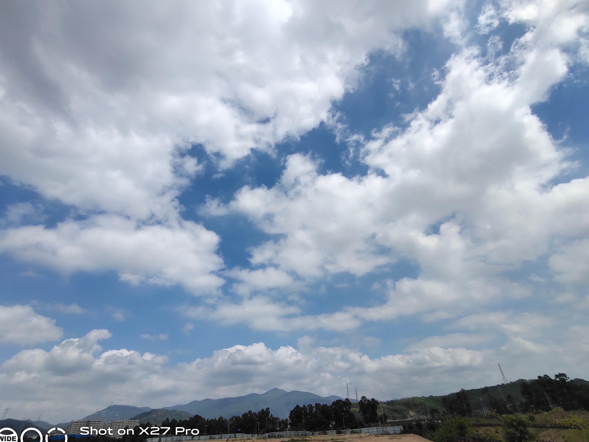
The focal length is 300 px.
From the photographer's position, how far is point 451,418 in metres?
43.7

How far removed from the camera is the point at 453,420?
41560 mm

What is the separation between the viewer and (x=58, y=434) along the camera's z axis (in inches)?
2951

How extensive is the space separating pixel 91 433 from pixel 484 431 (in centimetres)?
6308

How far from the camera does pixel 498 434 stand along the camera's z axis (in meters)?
39.1

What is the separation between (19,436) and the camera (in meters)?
33.8

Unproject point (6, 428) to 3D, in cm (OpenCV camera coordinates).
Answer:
(-3795, 2740, 4038)

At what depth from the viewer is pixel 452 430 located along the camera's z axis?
4077cm

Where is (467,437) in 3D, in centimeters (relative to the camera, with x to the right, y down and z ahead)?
(2314, 2872, 3782)

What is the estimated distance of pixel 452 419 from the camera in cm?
4226

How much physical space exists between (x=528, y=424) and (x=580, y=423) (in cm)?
1361

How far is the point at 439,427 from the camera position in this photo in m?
55.3

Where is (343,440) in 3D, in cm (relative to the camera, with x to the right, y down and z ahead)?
(1179, 5123, 6776)

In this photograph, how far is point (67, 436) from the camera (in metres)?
75.7
